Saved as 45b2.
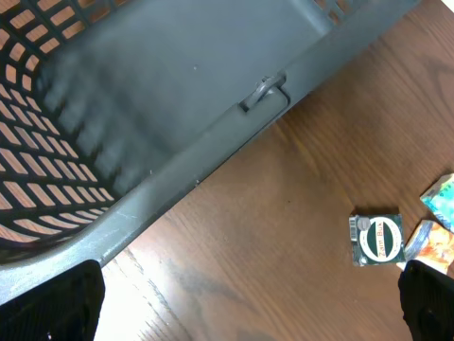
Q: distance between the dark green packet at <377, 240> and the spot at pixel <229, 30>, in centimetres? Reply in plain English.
The vector from the dark green packet at <377, 240> to the spot at pixel <229, 30> has a length of 33.1 cm.
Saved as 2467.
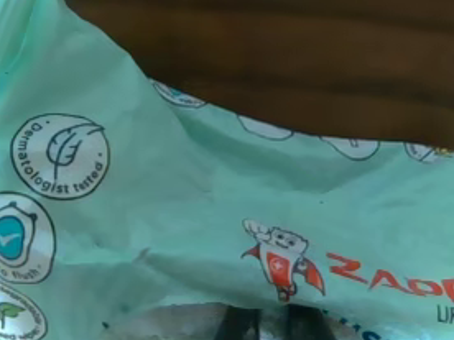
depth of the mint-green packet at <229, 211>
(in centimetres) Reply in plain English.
Looking through the camera, the mint-green packet at <229, 211> is about 9.0 cm away.
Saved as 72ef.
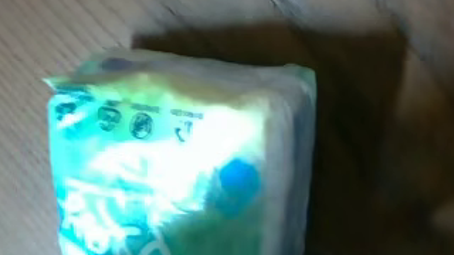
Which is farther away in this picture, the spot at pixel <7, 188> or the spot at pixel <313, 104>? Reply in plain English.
In terms of distance to the camera, between the spot at pixel <7, 188> and the spot at pixel <313, 104> the larger belongs to the spot at pixel <7, 188>.
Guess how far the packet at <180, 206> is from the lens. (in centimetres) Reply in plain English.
The packet at <180, 206> has a depth from the camera of 7.5 cm.
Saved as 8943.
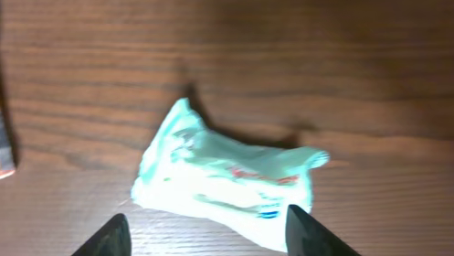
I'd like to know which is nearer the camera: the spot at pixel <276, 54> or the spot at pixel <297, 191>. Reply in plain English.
Of the spot at pixel <276, 54> and the spot at pixel <297, 191>, nearest the camera position is the spot at pixel <297, 191>.
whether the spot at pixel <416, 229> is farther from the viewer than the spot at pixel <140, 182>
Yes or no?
Yes.
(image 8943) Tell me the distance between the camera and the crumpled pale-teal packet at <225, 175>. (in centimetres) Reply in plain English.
The camera is separated from the crumpled pale-teal packet at <225, 175> by 18.1 cm.
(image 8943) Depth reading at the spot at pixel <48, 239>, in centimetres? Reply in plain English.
The spot at pixel <48, 239> has a depth from the camera of 20.8 cm.
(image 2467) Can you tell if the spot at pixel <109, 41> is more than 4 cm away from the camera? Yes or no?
Yes.
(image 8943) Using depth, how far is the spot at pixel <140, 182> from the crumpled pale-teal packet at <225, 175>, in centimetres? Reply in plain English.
distance from the spot at pixel <140, 182> to the crumpled pale-teal packet at <225, 175> is roughly 5.8 cm
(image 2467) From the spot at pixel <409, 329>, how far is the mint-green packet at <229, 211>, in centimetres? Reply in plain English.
Straight-line distance, the spot at pixel <409, 329> to the mint-green packet at <229, 211>: 3.6 cm.
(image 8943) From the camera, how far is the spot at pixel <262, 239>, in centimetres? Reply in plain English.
Along the camera's viewing axis, the spot at pixel <262, 239> is 19.2 cm out.
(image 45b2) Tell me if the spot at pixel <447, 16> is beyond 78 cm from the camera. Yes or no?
No.
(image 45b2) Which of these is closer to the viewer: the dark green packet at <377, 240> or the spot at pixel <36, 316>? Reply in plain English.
In the depth comparison of the dark green packet at <377, 240> and the spot at pixel <36, 316>, the closer one is the spot at pixel <36, 316>.
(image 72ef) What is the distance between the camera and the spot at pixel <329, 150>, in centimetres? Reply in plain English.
Looking through the camera, the spot at pixel <329, 150> is about 9.8 cm away.
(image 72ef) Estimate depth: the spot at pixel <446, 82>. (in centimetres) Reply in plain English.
From where the picture was taken, the spot at pixel <446, 82> is about 8.5 cm away.
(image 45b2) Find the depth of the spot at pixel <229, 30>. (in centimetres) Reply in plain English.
Along the camera's viewing axis, the spot at pixel <229, 30> is 40.3 cm out.
